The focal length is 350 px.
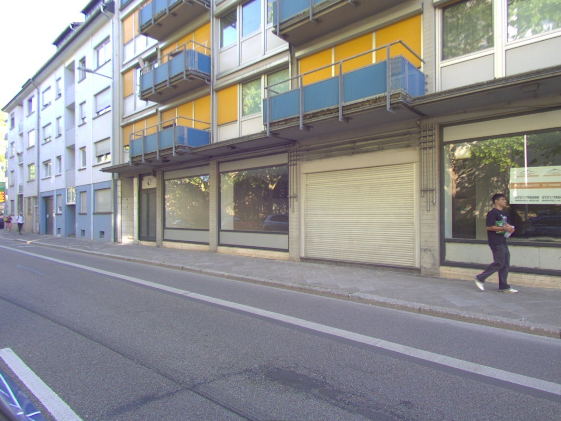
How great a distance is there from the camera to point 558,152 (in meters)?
11.1

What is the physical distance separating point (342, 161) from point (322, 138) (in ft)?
3.08

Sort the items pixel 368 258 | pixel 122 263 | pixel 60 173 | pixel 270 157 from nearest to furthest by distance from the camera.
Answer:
pixel 368 258
pixel 270 157
pixel 122 263
pixel 60 173

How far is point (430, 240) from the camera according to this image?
7.89 metres

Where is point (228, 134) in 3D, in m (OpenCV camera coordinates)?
(-1.91, -2.70, 12.81)

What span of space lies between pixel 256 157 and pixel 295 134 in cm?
249

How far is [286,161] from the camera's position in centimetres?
1089

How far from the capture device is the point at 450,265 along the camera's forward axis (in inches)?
301

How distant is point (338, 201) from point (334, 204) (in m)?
0.15

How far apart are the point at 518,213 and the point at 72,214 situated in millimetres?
27952

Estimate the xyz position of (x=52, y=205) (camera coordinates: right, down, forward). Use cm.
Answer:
(-1788, -37, 2757)

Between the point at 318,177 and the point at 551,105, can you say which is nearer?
the point at 551,105

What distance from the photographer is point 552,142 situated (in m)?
7.71

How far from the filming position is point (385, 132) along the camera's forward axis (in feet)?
28.6

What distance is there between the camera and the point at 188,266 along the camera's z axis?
34.4 ft

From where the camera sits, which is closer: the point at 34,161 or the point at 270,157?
the point at 270,157

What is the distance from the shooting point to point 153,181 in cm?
1650

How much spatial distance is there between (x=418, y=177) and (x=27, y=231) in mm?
34987

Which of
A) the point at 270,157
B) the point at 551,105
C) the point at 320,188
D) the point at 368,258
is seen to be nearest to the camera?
the point at 551,105

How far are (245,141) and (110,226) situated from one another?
12511mm

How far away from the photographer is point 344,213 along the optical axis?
948 cm

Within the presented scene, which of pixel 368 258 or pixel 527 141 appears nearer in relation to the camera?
pixel 527 141

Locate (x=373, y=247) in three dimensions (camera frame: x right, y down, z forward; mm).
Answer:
(2370, 919, 8914)
